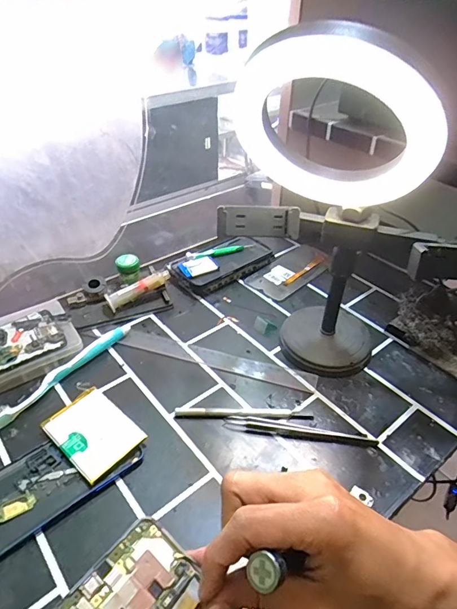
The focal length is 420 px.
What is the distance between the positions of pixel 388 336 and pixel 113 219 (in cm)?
38.1

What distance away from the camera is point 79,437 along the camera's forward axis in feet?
1.27

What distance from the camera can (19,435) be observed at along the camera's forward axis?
1.318ft

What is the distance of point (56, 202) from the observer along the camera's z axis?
48.6 cm

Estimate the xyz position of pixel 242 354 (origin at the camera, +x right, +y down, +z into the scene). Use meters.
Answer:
(0.016, 0.060, 0.490)

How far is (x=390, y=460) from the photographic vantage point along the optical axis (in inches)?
15.29

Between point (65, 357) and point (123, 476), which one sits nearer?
point (123, 476)

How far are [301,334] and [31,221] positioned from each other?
1.114ft

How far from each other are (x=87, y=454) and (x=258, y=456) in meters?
0.16

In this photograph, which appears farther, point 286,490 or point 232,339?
point 232,339

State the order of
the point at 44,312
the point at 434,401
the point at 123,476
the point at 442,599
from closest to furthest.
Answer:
the point at 442,599 → the point at 123,476 → the point at 434,401 → the point at 44,312

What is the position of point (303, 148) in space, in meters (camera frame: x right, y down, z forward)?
(0.106, -0.221, 0.589)

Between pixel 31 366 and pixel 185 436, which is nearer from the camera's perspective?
pixel 185 436

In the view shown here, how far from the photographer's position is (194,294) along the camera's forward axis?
1.872 ft

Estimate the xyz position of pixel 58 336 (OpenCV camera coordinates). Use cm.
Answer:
(-19.2, 3.6, 47.1)

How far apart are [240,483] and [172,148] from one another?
0.45 meters

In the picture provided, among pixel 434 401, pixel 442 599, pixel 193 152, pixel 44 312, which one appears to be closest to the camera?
pixel 442 599

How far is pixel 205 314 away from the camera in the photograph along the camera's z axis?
1.798ft

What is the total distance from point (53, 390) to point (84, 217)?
21.1cm

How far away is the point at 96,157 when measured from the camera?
48.9cm

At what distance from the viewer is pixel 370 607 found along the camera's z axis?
0.20 metres

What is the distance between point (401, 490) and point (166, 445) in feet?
0.71

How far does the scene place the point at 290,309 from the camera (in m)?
0.55
